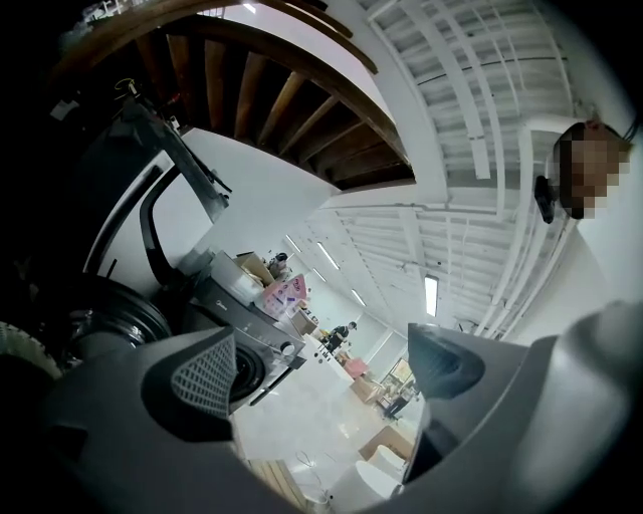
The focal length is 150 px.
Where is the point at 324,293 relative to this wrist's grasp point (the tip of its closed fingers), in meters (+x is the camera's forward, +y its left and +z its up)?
(7.148, -0.041, -1.811)

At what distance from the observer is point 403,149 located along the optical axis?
101.4cm

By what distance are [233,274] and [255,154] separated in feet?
5.178

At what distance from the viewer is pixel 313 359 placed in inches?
107.03

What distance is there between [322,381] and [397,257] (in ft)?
9.139

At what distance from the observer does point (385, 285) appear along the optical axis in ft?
12.995

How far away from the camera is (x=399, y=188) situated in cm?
137.1

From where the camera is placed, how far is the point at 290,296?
0.730 m

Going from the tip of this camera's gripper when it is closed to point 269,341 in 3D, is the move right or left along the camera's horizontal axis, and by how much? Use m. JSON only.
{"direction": "left", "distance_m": 0.253}

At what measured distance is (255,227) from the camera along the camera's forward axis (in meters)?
1.805

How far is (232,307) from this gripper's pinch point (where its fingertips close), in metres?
0.556

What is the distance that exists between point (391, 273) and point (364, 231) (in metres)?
1.222

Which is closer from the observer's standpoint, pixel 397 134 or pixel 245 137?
pixel 397 134

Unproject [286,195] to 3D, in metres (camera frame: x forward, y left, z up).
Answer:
(1.906, 0.480, 0.804)

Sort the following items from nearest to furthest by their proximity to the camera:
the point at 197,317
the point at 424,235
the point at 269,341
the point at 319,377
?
the point at 197,317 → the point at 269,341 → the point at 424,235 → the point at 319,377

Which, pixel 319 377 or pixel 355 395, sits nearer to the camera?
pixel 319 377

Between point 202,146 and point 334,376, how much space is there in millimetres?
4086

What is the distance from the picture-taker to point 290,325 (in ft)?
2.787

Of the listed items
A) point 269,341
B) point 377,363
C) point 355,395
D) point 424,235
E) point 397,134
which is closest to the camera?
point 269,341

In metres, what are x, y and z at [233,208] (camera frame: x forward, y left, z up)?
(1.588, 1.049, 0.556)

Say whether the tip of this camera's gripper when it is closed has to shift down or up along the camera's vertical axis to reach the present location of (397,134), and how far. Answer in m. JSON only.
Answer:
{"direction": "up", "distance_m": 1.028}

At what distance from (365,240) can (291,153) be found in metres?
2.148

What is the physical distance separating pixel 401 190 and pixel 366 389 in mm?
5209

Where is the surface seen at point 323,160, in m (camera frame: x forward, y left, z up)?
(1.661, 0.000, 1.161)

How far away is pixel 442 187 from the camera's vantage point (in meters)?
1.020

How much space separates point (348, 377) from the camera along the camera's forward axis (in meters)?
2.584

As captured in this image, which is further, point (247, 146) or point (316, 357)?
point (316, 357)
